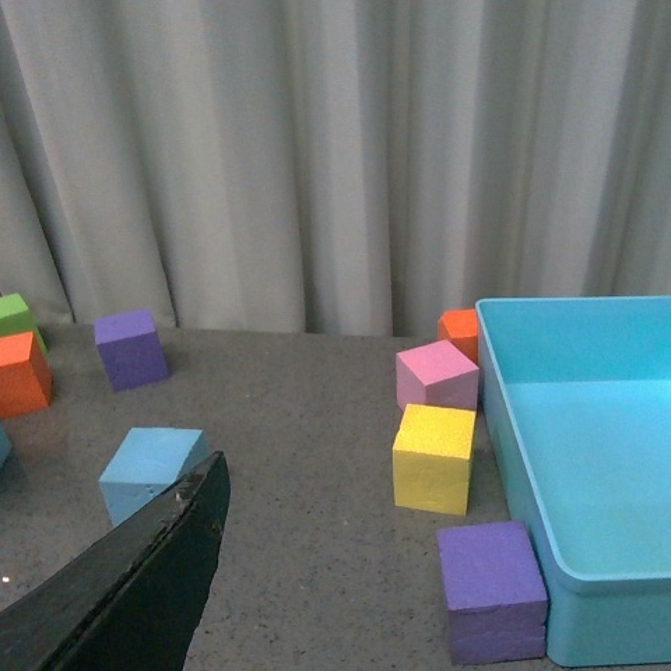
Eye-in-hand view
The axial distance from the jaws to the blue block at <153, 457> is 0.243 m.
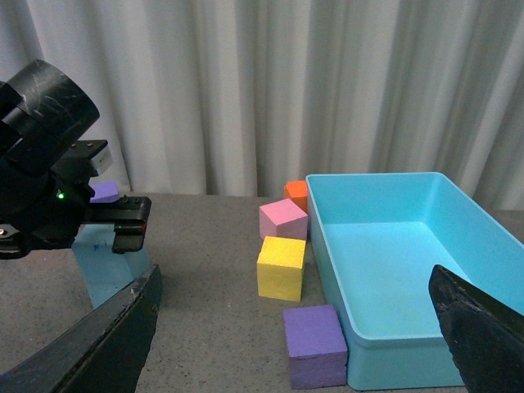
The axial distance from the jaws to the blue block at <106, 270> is 0.213 m.
